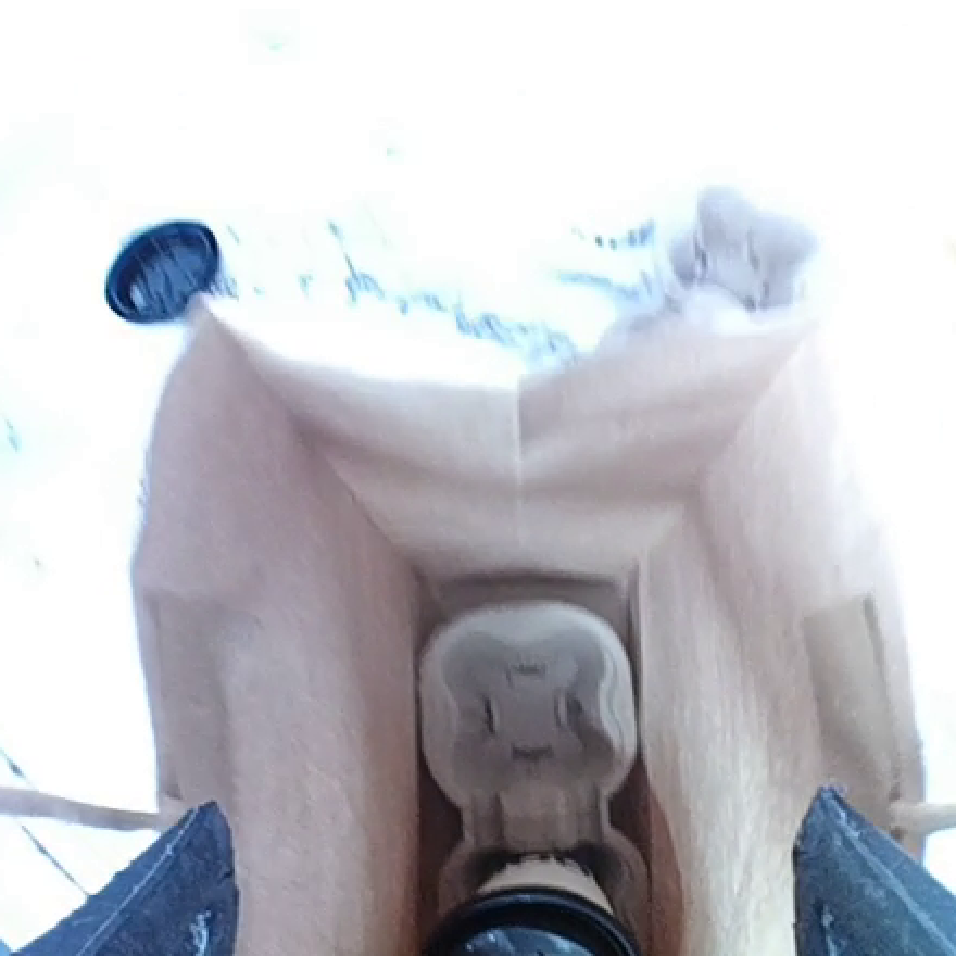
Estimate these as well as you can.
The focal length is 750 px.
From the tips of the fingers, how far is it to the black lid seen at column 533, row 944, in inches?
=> 7 in.
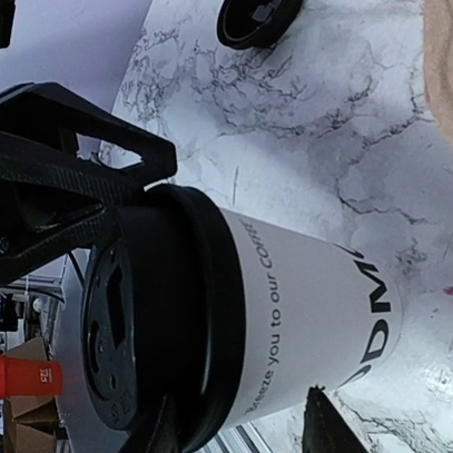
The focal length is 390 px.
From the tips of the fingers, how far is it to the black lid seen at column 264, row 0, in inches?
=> 12 in.
